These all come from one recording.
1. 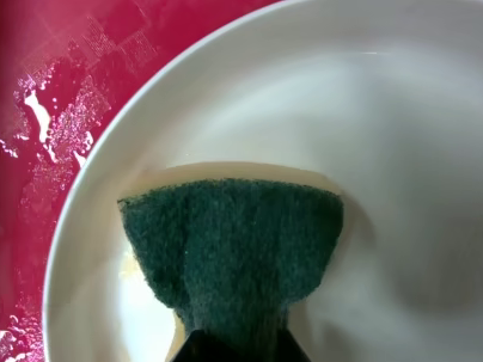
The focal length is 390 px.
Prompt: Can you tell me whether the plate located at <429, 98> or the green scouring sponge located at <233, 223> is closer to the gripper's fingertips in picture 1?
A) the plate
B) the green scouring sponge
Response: B)

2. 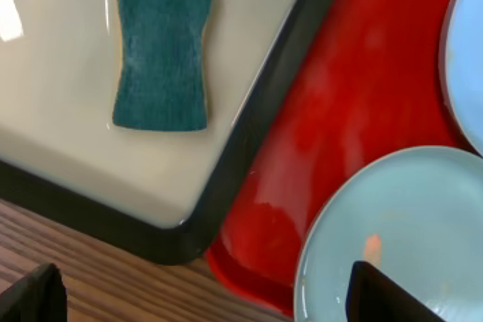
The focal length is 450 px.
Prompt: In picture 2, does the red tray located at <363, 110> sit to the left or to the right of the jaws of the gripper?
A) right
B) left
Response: A)

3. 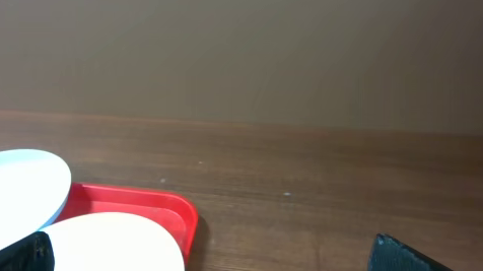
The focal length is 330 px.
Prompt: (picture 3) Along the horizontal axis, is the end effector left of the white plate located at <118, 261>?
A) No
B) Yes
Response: A)

